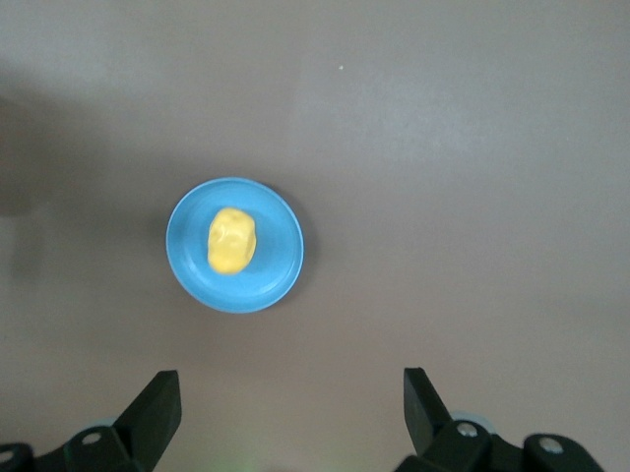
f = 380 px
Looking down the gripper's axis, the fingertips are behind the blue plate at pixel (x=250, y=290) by 403 mm.
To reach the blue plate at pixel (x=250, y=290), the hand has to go left.
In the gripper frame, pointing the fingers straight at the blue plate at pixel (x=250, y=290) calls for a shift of 86 mm to the left and 67 mm down.
